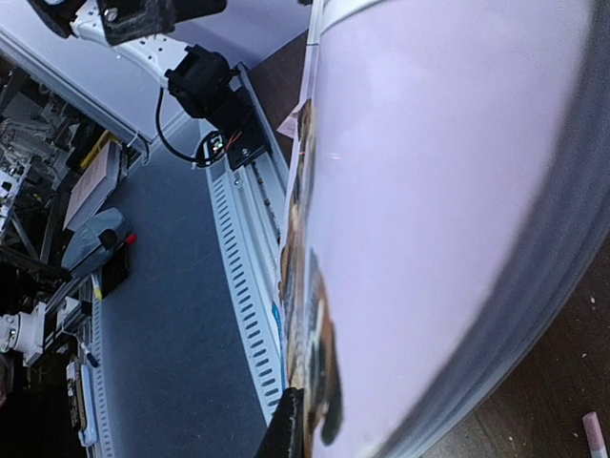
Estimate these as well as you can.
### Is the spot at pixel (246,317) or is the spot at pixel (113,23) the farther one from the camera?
My answer is the spot at pixel (246,317).

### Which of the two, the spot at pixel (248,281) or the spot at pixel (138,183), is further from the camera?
the spot at pixel (138,183)

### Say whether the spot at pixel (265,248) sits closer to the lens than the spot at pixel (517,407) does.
Nope.

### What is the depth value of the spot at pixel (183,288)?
That's 41.9 centimeters.

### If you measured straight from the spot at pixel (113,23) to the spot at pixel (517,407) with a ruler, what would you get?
roughly 35.8 centimeters

